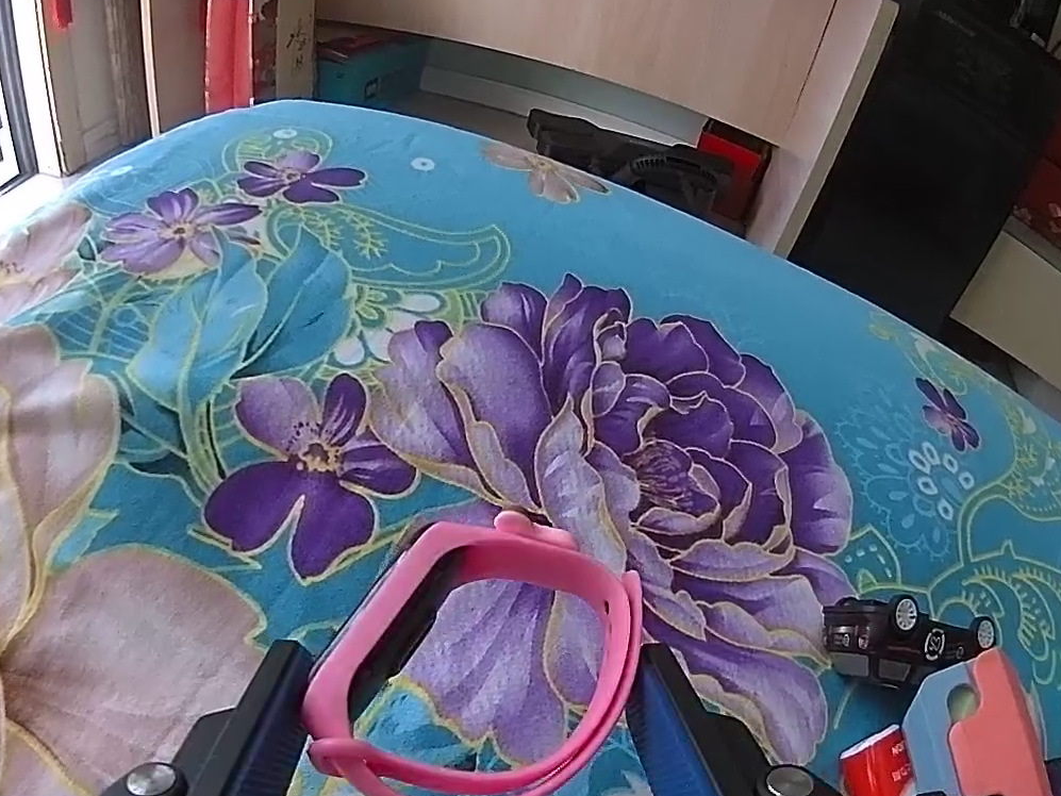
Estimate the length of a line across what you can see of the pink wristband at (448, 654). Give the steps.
Physical size ≈ 4.8 cm
Endpoints: (364, 604), (599, 745)
Apparent size = sqrt((599 - 364)^2 + (745 - 604)^2) = 274 px
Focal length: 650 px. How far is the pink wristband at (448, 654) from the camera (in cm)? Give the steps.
Depth = focal length * physical size / apparent size = 650 * 4.8 / 274 = 11.4 cm
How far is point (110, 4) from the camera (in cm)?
88.9
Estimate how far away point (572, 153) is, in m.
1.063
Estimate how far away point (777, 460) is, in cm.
24.0
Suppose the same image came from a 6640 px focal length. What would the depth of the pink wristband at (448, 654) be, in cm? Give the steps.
Depth = focal length * physical size / apparent size = 6640 * 4.8 / 274 = 116.3 cm
